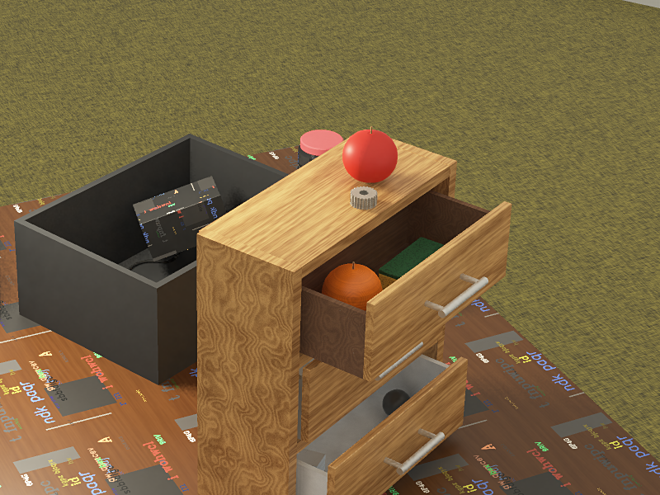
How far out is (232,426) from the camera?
8.446 ft

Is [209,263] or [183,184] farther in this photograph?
[183,184]

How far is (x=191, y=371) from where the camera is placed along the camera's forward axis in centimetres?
294.8

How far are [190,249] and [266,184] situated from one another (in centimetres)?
18.9

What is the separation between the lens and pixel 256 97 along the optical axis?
5711mm

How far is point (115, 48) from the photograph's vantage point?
5981mm

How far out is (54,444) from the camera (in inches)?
109.32

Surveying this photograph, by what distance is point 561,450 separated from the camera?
2803 millimetres

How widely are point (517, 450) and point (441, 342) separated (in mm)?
190

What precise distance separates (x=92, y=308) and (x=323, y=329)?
0.614 metres

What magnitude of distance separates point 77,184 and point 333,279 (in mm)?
2798

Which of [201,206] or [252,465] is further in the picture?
[201,206]

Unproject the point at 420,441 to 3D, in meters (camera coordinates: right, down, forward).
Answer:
(0.126, 0.272, 2.716)

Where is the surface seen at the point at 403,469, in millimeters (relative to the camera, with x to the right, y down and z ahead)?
(100, 299, 2619)

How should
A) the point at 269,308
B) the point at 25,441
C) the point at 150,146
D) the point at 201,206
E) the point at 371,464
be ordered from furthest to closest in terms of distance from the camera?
the point at 150,146, the point at 201,206, the point at 25,441, the point at 371,464, the point at 269,308

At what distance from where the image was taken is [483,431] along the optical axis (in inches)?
111.72

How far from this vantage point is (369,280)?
2.508 m
